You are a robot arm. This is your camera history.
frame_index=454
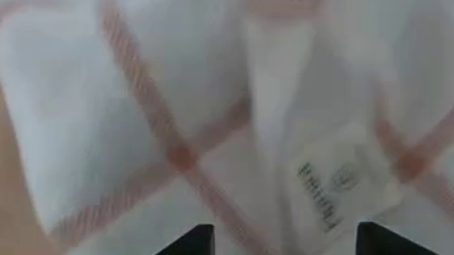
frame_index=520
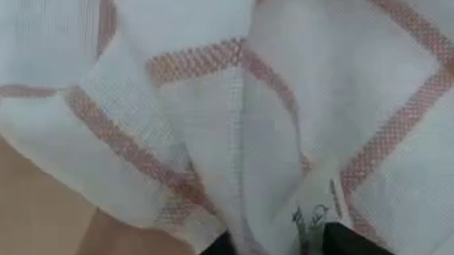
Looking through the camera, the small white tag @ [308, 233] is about 10.7 centimeters away.
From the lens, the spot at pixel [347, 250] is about 8.5 centimeters away.
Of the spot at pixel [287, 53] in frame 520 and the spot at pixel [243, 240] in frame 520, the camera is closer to the spot at pixel [243, 240] in frame 520.
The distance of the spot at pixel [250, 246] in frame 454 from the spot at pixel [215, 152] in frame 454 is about 2.8 centimeters.
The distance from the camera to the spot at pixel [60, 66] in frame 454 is 12.4 centimeters.
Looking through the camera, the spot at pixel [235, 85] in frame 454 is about 12.2 centimeters away.
